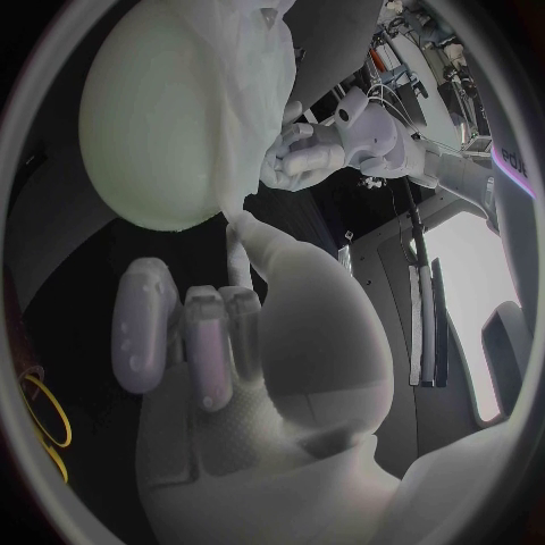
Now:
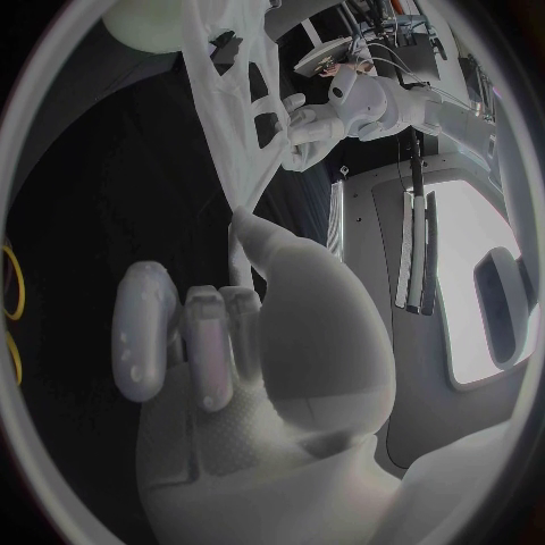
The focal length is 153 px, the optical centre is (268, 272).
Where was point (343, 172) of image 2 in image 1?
[348, 237]
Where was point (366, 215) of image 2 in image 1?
[375, 277]
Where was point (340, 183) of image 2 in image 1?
[346, 248]
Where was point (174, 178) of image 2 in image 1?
[190, 275]
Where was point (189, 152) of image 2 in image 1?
[203, 248]
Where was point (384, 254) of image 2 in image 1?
[396, 315]
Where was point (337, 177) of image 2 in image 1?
[343, 242]
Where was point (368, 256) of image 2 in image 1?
[381, 319]
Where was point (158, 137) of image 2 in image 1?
[174, 233]
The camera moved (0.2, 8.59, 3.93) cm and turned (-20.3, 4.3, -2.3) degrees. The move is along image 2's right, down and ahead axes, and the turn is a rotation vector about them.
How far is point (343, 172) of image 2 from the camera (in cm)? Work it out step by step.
In image 1: (348, 237)
Lens distortion: too large to triangulate
Depth ≈ 237.8 cm
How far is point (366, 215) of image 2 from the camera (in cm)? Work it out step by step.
In image 1: (375, 277)
Lens distortion: too large to triangulate
Depth ≈ 175.5 cm
